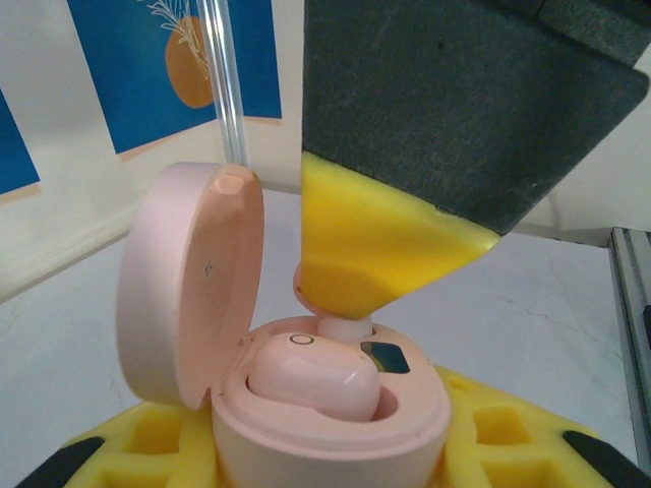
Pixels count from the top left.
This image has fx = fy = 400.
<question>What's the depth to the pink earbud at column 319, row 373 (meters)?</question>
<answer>0.06 meters</answer>
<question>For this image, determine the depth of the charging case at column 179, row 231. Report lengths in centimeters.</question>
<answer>5 centimeters</answer>
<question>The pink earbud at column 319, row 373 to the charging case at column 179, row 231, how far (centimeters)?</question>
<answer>3 centimeters</answer>
